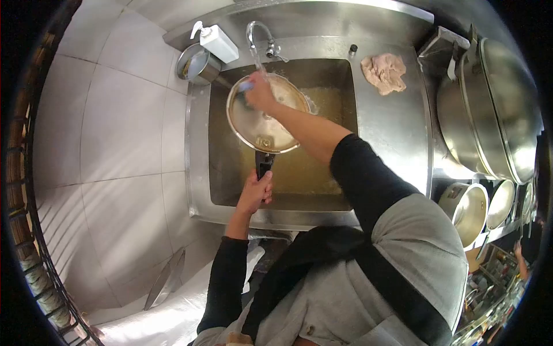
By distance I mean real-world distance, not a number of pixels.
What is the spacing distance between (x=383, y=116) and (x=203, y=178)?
26.26 inches

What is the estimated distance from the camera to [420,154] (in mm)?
453

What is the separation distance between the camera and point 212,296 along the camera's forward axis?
334 millimetres

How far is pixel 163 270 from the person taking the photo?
0.465 metres

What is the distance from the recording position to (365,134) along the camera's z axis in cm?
49.2

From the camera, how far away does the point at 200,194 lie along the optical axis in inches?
25.13

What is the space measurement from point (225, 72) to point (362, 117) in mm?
532

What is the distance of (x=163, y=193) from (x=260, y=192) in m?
0.346

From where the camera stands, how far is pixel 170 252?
51.4 cm

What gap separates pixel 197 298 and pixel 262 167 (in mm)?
416

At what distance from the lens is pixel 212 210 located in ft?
2.078

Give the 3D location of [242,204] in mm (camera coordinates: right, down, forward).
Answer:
(-90, 72, 440)

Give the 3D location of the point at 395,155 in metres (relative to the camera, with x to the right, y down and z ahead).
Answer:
(0.376, -0.063, 0.476)

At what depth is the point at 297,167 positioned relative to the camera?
2.700 feet

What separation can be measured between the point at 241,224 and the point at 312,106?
0.445 m

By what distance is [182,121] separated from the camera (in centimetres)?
59.4

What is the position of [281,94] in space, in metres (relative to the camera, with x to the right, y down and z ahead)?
(0.012, -0.276, 0.567)
